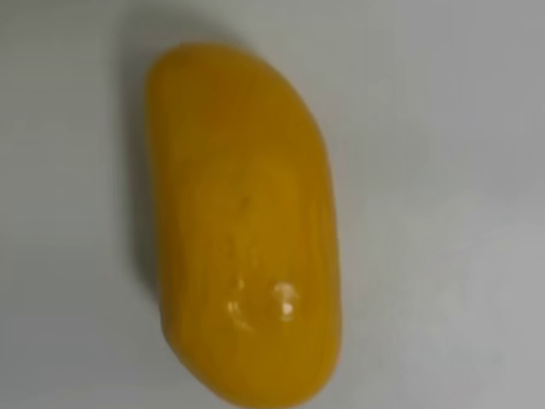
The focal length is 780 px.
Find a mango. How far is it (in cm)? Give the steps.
Pixel: (250, 287)
Opposite edges: (157, 232), (335, 218)
Span in pixels = √((335 − 157)² + (232 − 218)²) = 179 px
Real span ≈ 5.7 cm
Depth = focal length × real span ÷ span in pixels = 780 × 5.7 ÷ 179 = 24.8 cm
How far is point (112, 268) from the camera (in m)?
0.27
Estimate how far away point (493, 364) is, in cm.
28.3
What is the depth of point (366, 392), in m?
0.28
